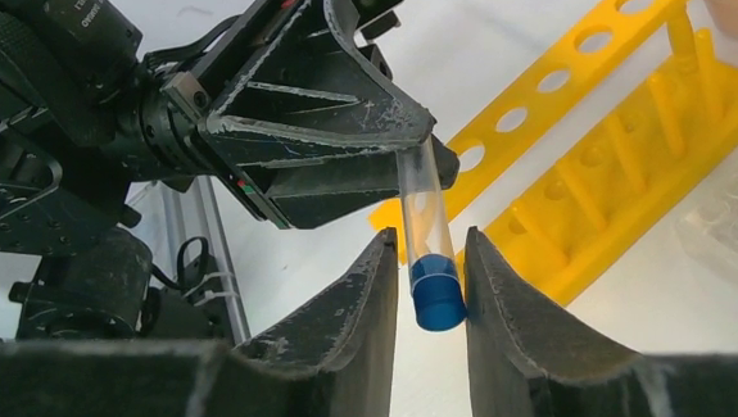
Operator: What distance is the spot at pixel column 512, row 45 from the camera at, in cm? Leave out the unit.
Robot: 46.5
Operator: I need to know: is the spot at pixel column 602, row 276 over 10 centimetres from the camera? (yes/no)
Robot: yes
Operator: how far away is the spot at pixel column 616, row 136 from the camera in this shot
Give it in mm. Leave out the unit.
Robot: 285
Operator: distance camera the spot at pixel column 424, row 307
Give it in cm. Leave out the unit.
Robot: 13.3
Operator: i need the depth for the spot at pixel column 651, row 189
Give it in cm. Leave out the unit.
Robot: 30.5
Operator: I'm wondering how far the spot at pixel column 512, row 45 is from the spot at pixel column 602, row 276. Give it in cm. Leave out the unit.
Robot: 23.8
